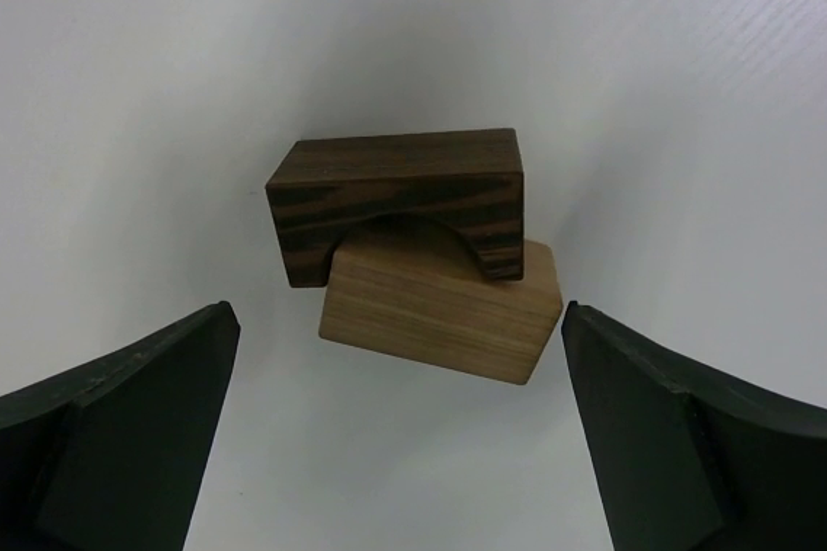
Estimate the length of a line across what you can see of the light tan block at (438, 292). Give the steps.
Actual size ~ 5.8 cm
Opposite edges: (330, 267), (557, 320)
Apparent size = sqrt((557 - 330)**2 + (320 - 267)**2) = 233 px
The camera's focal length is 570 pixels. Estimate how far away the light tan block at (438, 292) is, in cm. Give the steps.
Depth = focal length * actual size / apparent size = 570 * 5.8 / 233 = 14.2 cm
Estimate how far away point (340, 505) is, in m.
0.237
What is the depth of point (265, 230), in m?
0.170
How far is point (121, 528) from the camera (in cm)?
9.5
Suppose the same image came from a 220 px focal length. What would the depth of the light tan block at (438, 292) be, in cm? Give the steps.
Depth = focal length * actual size / apparent size = 220 * 5.8 / 233 = 5.5 cm
